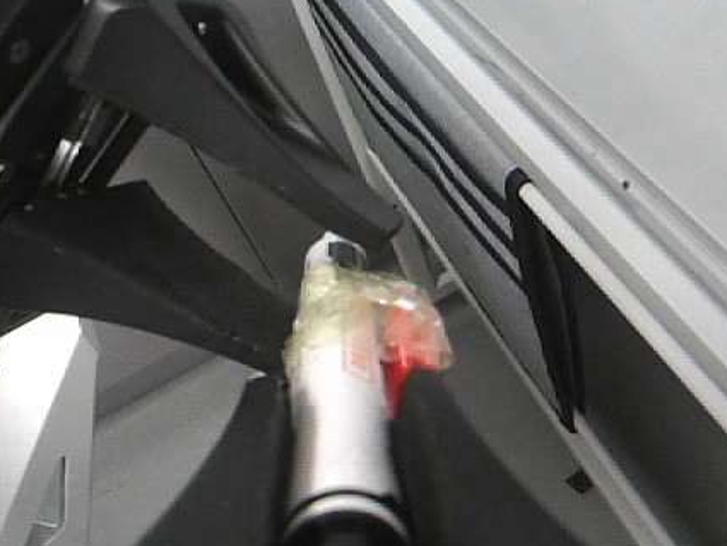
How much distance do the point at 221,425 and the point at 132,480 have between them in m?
0.158

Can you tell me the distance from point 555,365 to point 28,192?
0.486 m

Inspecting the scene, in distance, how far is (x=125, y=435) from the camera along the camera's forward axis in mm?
1377

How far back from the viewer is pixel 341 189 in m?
0.170

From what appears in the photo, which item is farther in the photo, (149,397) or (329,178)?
(149,397)

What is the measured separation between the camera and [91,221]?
0.623ft

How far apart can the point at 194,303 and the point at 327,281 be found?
0.044 m

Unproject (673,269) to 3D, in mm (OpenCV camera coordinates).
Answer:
(116, -2, 318)

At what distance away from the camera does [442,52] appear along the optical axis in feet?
1.470

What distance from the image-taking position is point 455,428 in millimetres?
96

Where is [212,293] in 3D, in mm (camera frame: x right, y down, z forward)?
(-33, 5, 186)

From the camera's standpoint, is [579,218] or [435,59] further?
[435,59]

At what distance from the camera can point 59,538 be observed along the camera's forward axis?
1.605 ft

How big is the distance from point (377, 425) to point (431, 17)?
397 mm

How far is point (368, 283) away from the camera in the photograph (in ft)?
0.483

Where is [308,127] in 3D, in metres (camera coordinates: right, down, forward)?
(-0.012, -0.032, 0.180)

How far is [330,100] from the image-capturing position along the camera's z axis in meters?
1.031

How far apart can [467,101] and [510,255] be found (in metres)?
0.130

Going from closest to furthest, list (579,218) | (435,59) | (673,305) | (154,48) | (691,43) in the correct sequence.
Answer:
(154,48)
(691,43)
(673,305)
(579,218)
(435,59)

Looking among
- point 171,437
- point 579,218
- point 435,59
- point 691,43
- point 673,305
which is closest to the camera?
point 691,43

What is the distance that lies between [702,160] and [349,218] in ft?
0.423

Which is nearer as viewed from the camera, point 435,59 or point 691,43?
point 691,43

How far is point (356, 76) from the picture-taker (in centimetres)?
70.7
